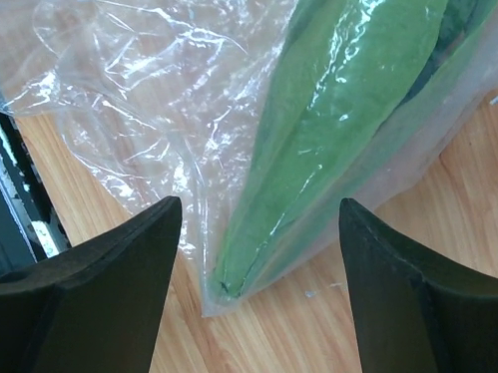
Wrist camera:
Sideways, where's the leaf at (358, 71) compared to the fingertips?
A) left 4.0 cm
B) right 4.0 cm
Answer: B)
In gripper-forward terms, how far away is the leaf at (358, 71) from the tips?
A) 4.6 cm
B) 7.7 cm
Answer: A)
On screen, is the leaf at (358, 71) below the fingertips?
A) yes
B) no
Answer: B)
